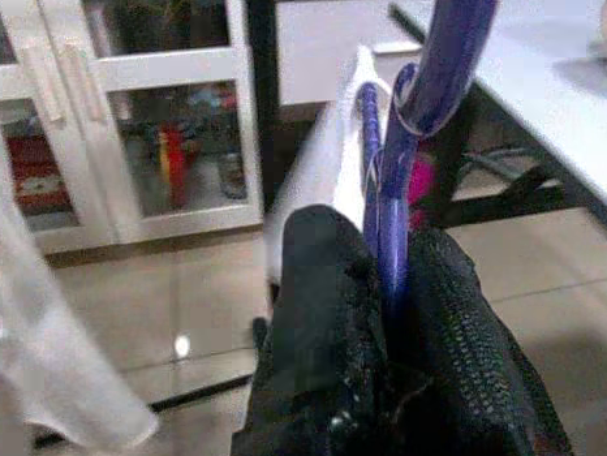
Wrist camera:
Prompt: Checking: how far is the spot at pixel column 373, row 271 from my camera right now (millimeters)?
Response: 73 millimeters.

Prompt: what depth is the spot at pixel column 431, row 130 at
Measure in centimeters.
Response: 6.5 centimeters, roughly.

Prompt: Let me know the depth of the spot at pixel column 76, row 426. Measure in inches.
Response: 22.1 inches or so.

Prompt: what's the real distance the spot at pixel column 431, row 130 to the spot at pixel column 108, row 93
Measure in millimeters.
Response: Around 968 millimeters, point to point.

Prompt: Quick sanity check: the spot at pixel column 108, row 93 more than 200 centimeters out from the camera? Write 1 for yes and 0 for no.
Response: 0

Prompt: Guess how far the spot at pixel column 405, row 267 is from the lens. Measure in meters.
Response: It's 0.078 meters away.

